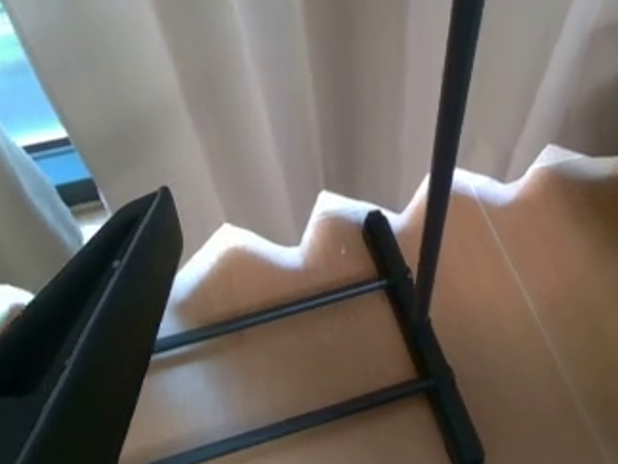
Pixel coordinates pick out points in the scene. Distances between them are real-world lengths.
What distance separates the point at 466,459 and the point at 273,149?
1.462ft

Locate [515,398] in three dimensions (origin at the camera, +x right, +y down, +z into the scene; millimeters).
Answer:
(277, 222, 813)

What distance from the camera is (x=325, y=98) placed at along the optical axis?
2.641 feet

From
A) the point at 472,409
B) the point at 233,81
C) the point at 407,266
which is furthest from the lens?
the point at 407,266

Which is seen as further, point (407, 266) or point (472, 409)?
point (407, 266)

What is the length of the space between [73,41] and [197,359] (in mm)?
457

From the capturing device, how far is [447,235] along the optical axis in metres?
0.971

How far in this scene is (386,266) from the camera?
92.5 cm

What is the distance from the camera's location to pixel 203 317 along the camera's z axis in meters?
0.920

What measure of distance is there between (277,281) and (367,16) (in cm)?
42.3

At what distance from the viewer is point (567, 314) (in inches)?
34.52

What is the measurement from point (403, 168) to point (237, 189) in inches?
9.15

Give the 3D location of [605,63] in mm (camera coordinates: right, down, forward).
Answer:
(422, -240, 853)

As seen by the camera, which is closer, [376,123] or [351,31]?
[351,31]

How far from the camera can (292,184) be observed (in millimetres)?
845

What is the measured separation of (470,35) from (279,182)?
0.417 meters

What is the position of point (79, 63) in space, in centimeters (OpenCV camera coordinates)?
(-21.7, -16.0, 61.7)

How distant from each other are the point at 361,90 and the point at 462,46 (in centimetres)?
32.9

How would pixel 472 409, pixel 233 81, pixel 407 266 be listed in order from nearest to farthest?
pixel 233 81 < pixel 472 409 < pixel 407 266

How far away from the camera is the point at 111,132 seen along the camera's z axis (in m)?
0.694

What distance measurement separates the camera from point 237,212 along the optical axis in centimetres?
91.2

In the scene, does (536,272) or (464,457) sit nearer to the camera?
(464,457)

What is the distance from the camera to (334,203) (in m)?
1.001
